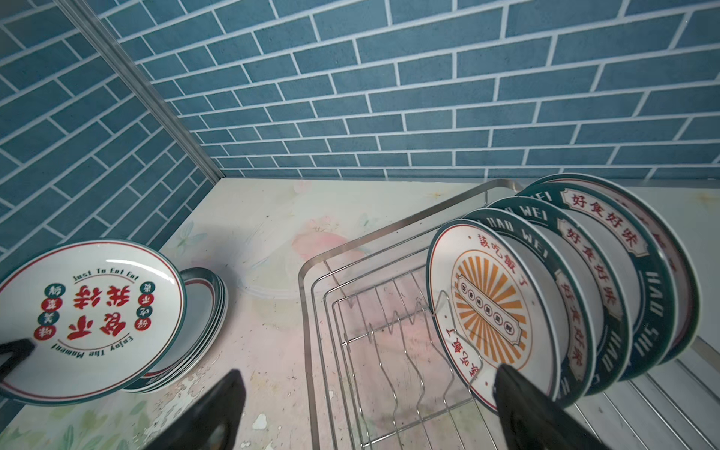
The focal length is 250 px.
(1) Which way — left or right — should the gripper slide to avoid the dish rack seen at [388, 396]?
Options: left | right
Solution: left
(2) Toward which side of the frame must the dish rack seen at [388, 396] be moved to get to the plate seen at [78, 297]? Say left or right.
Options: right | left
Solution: left
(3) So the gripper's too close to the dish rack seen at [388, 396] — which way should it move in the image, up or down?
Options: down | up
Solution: up
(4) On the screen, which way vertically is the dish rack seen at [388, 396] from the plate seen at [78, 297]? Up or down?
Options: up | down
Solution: down
